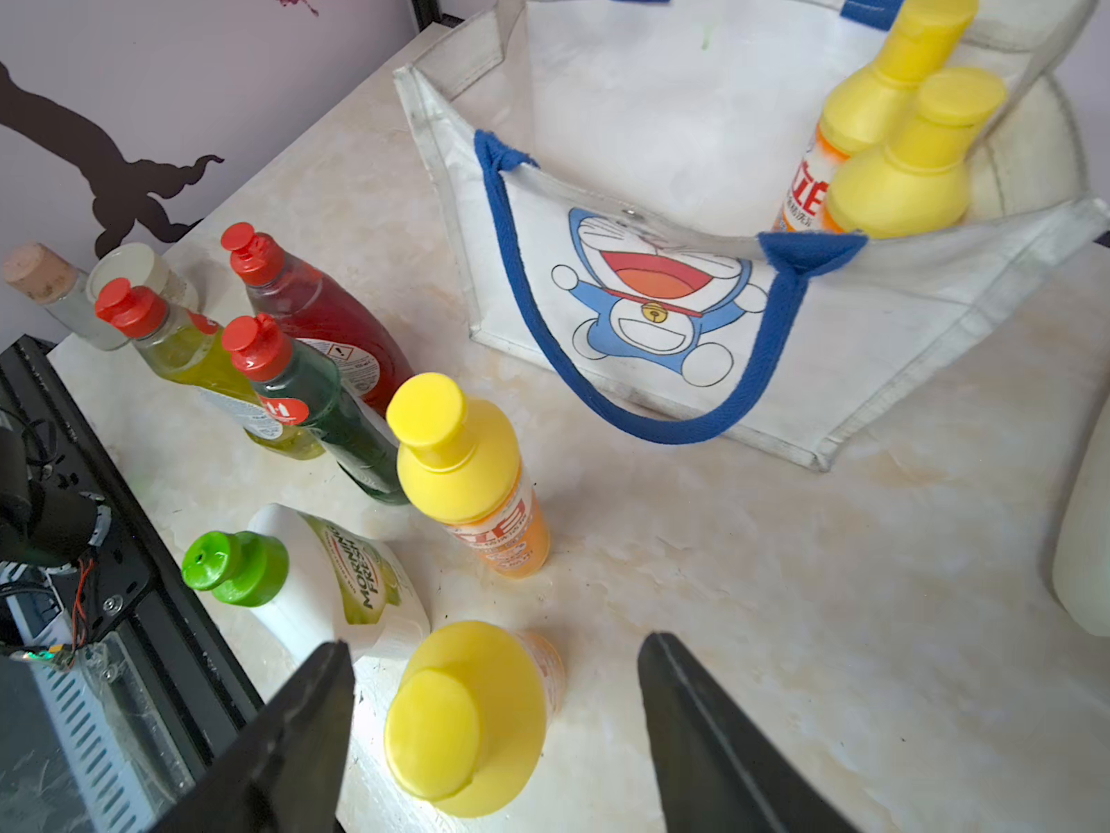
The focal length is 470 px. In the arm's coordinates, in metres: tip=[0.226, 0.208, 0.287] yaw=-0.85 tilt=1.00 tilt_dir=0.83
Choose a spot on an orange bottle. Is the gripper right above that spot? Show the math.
Orange bottle: pixel (497, 675)
Going straight down, the gripper lands at: (536, 677)
Error right in the picture ≈ -0.011 m
Error up in the picture ≈ 0.001 m
Picture right, in the arm's axes = (cos(yaw), sin(yaw)) = (cos(-0.85), sin(-0.85)) = (0.660, -0.751)
Picture up, in the arm's axes = (-sin(yaw), cos(yaw)) = (0.751, 0.660)
Move = error right × picture right + error up × picture up = -0.011 × (0.660, -0.751) + 0.001 × (0.751, 0.660) = (-0.007, 0.009) m
New position = tip + move = (0.226, 0.208) + (-0.007, 0.009) = (0.219, 0.217) m
Length of the move = √((-0.007)² + 0.009²) = 0.011 m
Lined up (within 0.02 m)? 0.011 < 0.02, so yes
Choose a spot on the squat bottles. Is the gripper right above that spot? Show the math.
Squat bottles: pixel (308, 405)
Going straight down, the gripper lands at: (536, 677)
Error right in the picture ≈ -0.134 m
Error up in the picture ≈ 0.131 m
Picture right, in the arm's axes = (cos(yaw), sin(yaw)) = (cos(-0.85), sin(-0.85)) = (0.660, -0.751)
Picture up, in the arm's axes = (-sin(yaw), cos(yaw)) = (0.751, 0.660)
Move = error right × picture right + error up × picture up = -0.134 × (0.660, -0.751) + 0.131 × (0.751, 0.660) = (0.010, 0.187) m
New position = tip + move = (0.226, 0.208) + (0.010, 0.187) = (0.236, 0.395) m
Length of the move = √(0.010² + 0.187²) = 0.187 m
Lined up (within 0.02 m)? 0.187 ≥ 0.02, so no
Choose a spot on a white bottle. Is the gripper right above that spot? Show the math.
White bottle: pixel (345, 576)
Going straight down, the gripper lands at: (536, 677)
Error right in the picture ≈ -0.116 m
Error up in the picture ≈ 0.048 m
Picture right, in the arm's axes = (cos(yaw), sin(yaw)) = (cos(-0.85), sin(-0.85)) = (0.660, -0.751)
Picture up, in the arm's axes = (-sin(yaw), cos(yaw)) = (0.751, 0.660)
Move = error right × picture right + error up × picture up = -0.116 × (0.660, -0.751) + 0.048 × (0.751, 0.660) = (-0.041, 0.119) m
New position = tip + move = (0.226, 0.208) + (-0.041, 0.119) = (0.185, 0.327) m
Length of the move = √((-0.041)² + 0.119²) = 0.126 m
Lined up (within 0.02 m)? 0.126 ≥ 0.02, so no
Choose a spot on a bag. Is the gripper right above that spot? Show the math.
Bag: pixel (842, 374)
Going straight down, the gripper lands at: (536, 677)
Error right in the picture ≈ 0.184 m
Error up in the picture ≈ 0.155 m
Picture right, in the arm's axes = (cos(yaw), sin(yaw)) = (cos(-0.85), sin(-0.85)) = (0.660, -0.751)
Picture up, in the arm's axes = (-sin(yaw), cos(yaw)) = (0.751, 0.660)
Move = error right × picture right + error up × picture up = 0.184 × (0.660, -0.751) + 0.155 × (0.751, 0.660) = (0.238, -0.036) m
New position = tip + move = (0.226, 0.208) + (0.238, -0.036) = (0.464, 0.172) m
Length of the move = √(0.238² + (-0.036)²) = 0.241 m
Lined up (within 0.02 m)? 0.241 ≥ 0.02, so no
